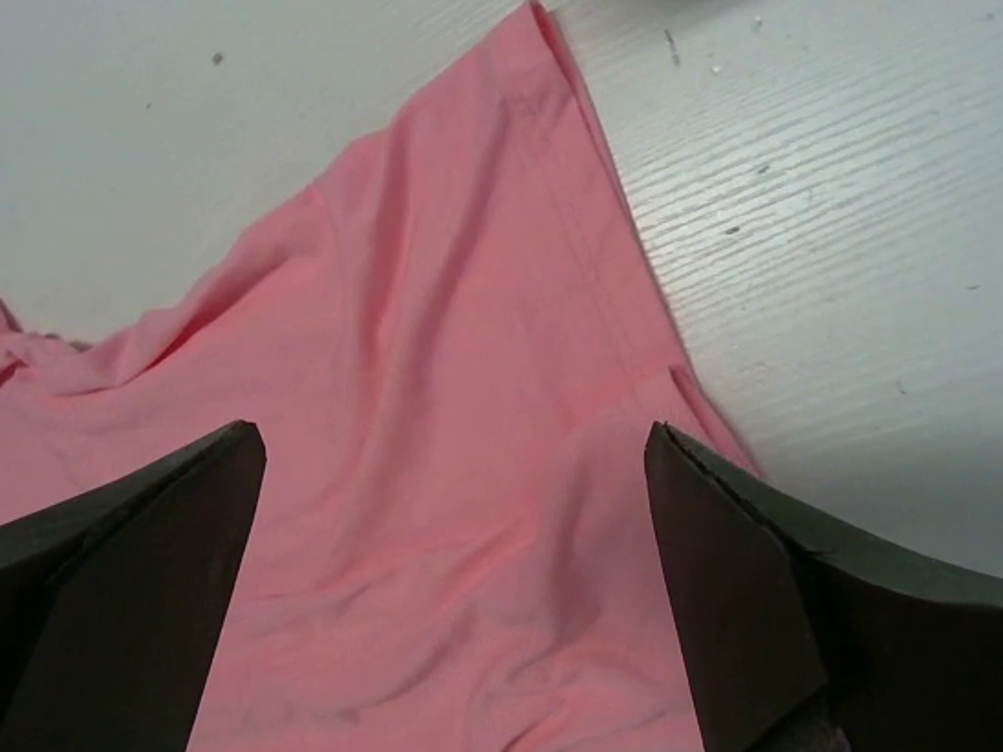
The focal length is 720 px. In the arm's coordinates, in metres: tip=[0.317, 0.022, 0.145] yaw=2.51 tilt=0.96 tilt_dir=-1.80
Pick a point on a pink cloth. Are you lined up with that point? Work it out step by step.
Pink cloth: at (440, 332)
Spot straight below the gripper: (637, 398)
Offset right in the picture ≈ -0.085 m
Offset up in the picture ≈ 0.025 m
Picture right, in the arm's axes = (cos(yaw), sin(yaw)) = (cos(2.51), sin(2.51)) = (-0.807, 0.590)
Picture up, in the arm's axes = (-sin(yaw), cos(yaw)) = (-0.590, -0.807)
Move = offset right × picture right + offset up × picture up = -0.085 × (-0.807, 0.590) + 0.025 × (-0.590, -0.807) = (0.054, -0.070) m
Target = tip + move = (0.317, 0.022) + (0.054, -0.070) = (0.371, -0.048) m
Length of the move = √(0.054² + (-0.070)²) = 0.088 m
Lined up (within 0.02 m)? 0.088 ≥ 0.02, so no
